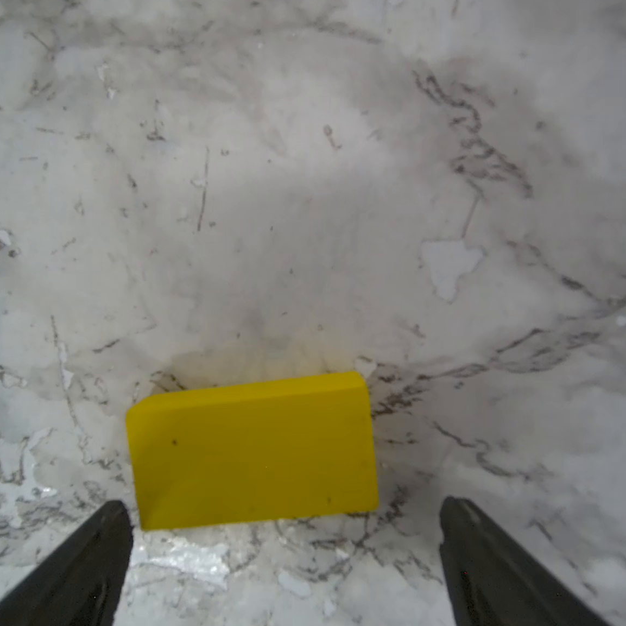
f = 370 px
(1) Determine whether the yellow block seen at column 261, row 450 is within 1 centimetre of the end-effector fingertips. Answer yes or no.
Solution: No.
